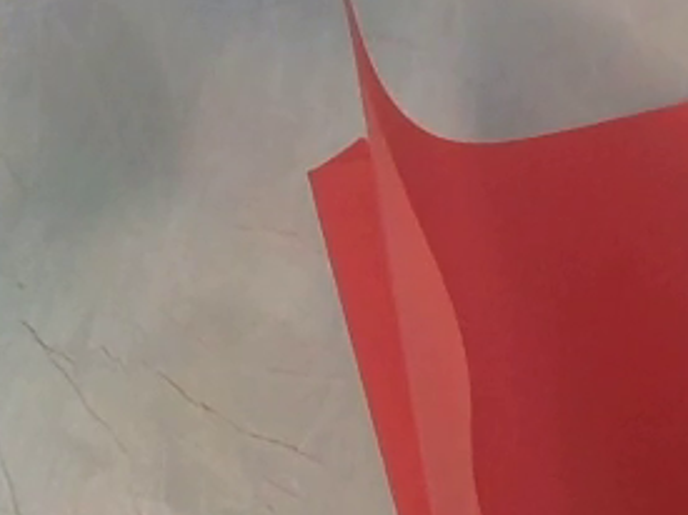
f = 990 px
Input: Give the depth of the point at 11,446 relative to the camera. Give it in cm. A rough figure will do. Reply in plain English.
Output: Looking through the camera, the point at 11,446 is about 21 cm away.
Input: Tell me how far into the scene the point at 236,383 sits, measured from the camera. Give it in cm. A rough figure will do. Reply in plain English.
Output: The range from the camera to the point at 236,383 is 18 cm.
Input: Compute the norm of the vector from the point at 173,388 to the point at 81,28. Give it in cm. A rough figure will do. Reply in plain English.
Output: Measured in 3D, the distance from the point at 173,388 to the point at 81,28 is 11 cm.
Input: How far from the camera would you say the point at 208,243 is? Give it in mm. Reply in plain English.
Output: From where the picture was taken, the point at 208,243 is about 195 mm away.
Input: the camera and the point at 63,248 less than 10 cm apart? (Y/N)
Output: N
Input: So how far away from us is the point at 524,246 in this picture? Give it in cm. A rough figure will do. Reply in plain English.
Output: From the viewpoint of this photo, the point at 524,246 is 15 cm away.
